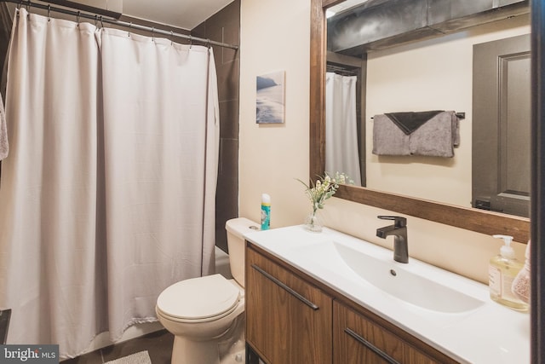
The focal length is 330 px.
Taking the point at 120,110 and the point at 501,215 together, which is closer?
the point at 501,215

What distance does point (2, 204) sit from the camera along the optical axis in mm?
1711

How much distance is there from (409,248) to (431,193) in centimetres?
24

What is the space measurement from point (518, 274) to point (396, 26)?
1.01m

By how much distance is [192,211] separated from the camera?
7.39ft

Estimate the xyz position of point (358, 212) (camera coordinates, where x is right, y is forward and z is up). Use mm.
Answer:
(397, 1505, -141)

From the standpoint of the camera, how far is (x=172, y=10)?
2635 millimetres

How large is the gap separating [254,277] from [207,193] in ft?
3.18

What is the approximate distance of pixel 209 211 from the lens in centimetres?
228

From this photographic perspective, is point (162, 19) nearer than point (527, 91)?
No

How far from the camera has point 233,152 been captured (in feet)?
8.25

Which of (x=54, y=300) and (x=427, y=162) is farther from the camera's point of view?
(x=54, y=300)

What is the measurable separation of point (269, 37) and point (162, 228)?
4.60ft

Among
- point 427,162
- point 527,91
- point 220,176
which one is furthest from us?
point 220,176

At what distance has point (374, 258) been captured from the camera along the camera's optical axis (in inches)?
50.5

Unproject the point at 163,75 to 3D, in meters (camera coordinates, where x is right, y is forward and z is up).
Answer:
(-0.69, 2.09, 0.68)

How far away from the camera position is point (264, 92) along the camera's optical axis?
209cm

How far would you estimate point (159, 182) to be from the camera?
2.13 m

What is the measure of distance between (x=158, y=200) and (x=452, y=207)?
1696 millimetres

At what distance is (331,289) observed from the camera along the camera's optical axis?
1028 millimetres

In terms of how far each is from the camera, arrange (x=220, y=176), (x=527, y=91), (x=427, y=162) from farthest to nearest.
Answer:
(x=220, y=176)
(x=427, y=162)
(x=527, y=91)

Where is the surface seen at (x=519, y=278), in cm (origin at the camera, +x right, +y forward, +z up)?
(63, 84, -25)

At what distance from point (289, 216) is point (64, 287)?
136 cm
